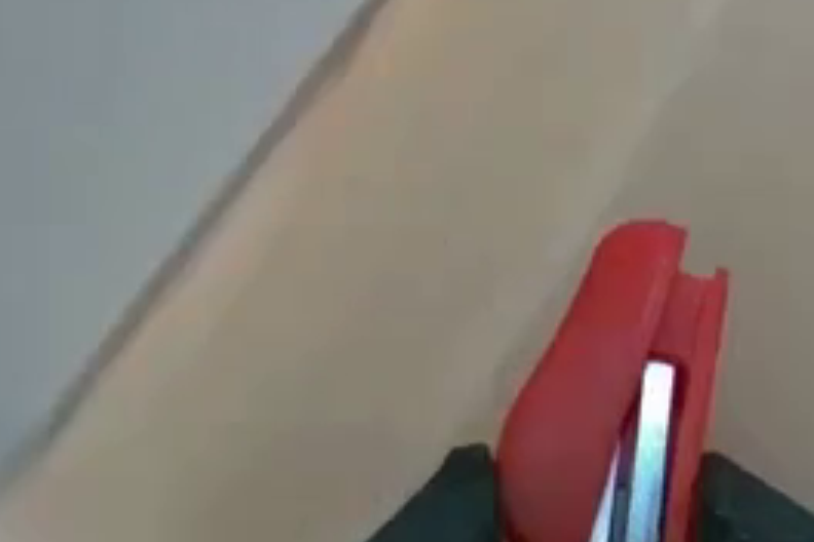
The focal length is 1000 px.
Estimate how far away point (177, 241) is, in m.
0.156
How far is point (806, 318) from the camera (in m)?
0.128
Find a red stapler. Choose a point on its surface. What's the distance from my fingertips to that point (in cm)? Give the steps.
Where the fingertips would meet: at (592, 519), depth: about 11.0 cm
Red stapler: at (605, 426), depth: about 10.0 cm
Ahead = object depth - fingertip depth = 10.0 - 11.0 = -1.0 cm
Right of the fingertips: about 0.0 cm
Down from the fingertips: about -1.1 cm
Total distance = sqrt(ahead^2 + right^2 + down^2) = sqrt((-1.0)^2 + 0.0^2 + (-1.1)^2) = 1.5 cm
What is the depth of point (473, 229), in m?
0.147
